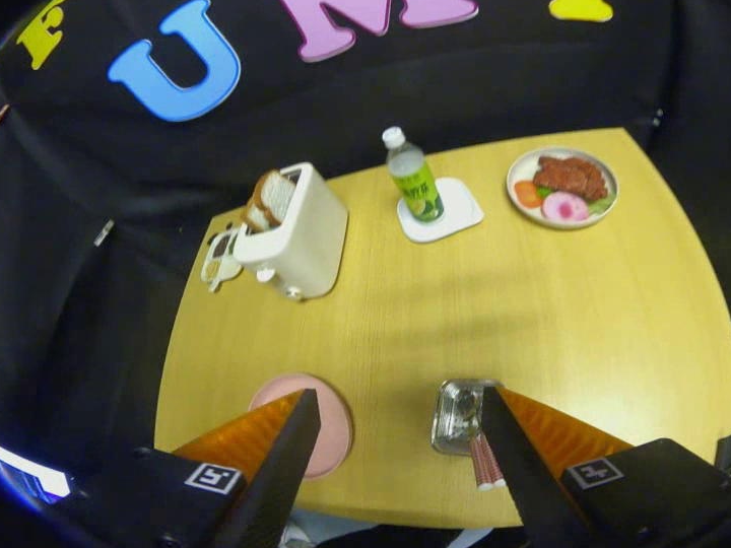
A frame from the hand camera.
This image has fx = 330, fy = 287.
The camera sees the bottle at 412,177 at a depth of 474 mm.
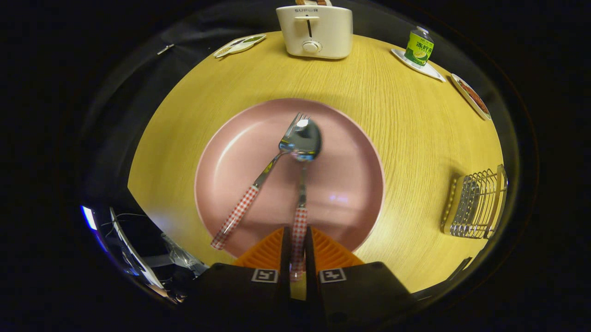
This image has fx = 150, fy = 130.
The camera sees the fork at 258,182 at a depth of 161 mm.
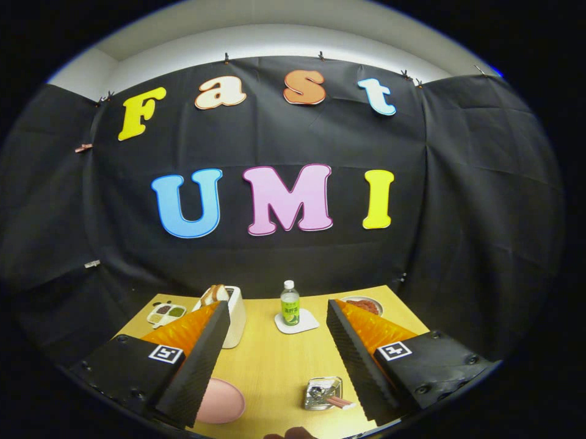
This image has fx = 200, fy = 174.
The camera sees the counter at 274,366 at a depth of 414 mm.
